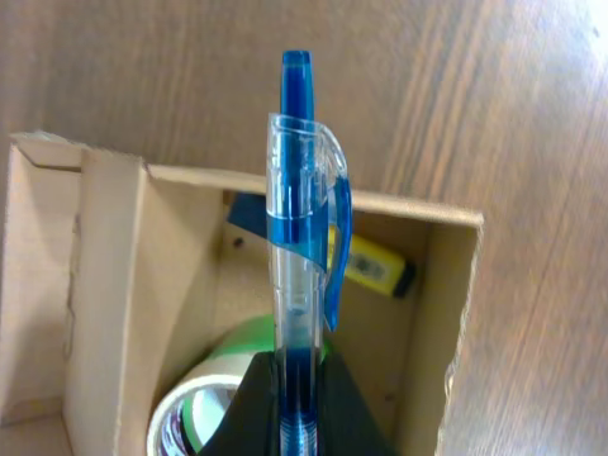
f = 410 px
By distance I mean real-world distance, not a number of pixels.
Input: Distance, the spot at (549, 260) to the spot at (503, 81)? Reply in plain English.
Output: Going straight from the spot at (549, 260) to the spot at (503, 81) covers 0.108m.
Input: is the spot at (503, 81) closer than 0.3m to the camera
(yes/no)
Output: Yes
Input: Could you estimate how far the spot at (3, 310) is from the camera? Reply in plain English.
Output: From the viewpoint of this photo, the spot at (3, 310) is 0.262m away.
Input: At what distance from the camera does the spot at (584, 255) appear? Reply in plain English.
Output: The spot at (584, 255) has a depth from the camera of 0.238m.
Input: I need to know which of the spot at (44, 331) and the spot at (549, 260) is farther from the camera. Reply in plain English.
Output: Given the spot at (44, 331) and the spot at (549, 260), the farther one from the lens is the spot at (44, 331).
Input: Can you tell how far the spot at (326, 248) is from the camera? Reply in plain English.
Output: The spot at (326, 248) sits 0.081m from the camera.
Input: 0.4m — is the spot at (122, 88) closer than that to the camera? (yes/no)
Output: Yes
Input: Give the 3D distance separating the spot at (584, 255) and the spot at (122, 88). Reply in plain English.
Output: Going straight from the spot at (584, 255) to the spot at (122, 88) covers 0.306m.
